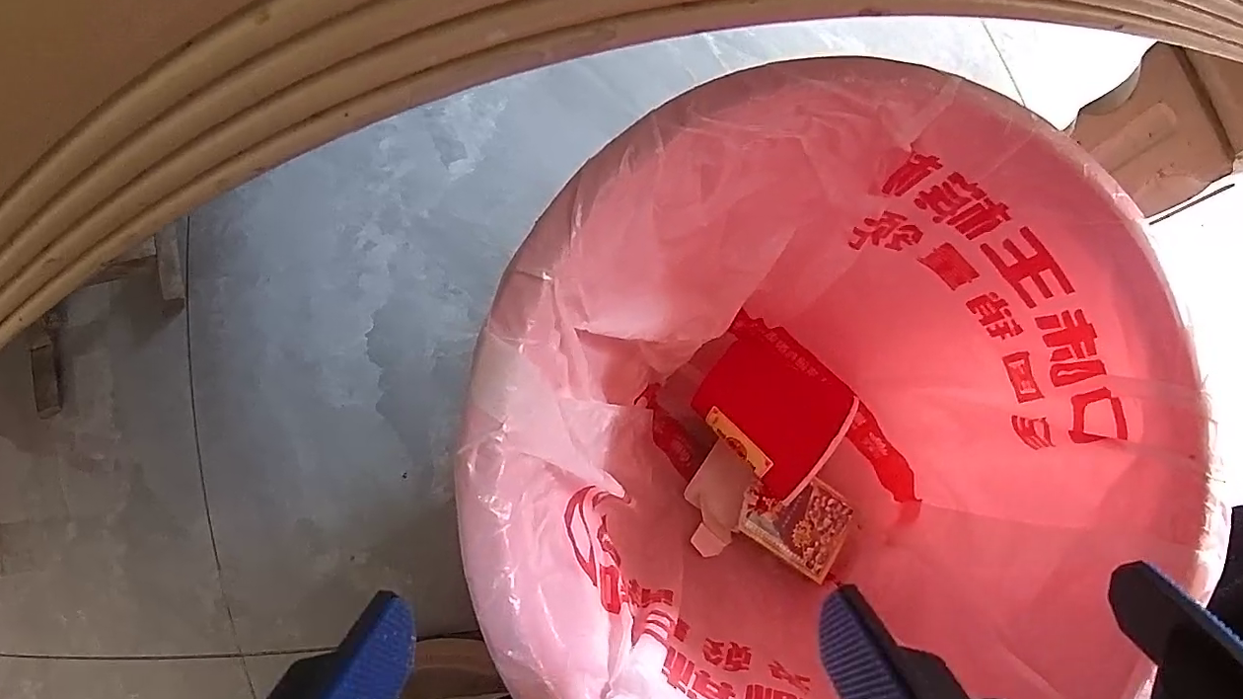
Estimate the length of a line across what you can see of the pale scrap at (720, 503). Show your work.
Real size ≈ 4.0 cm
Opposite edges: (686, 486), (741, 514)
Size in the image = √((741 − 686)² + (514 − 486)²) = 62 px
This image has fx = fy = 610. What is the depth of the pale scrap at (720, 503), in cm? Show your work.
Depth = focal length × real size / size in the image = 610 × 4.0 / 62 = 39.4 cm
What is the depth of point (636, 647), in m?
0.211
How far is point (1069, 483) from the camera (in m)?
0.213
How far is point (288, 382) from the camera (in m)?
0.440
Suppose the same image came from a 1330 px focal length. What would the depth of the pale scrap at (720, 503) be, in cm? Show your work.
Depth = focal length × real size / size in the image = 1330 × 4.0 / 62 = 85.8 cm
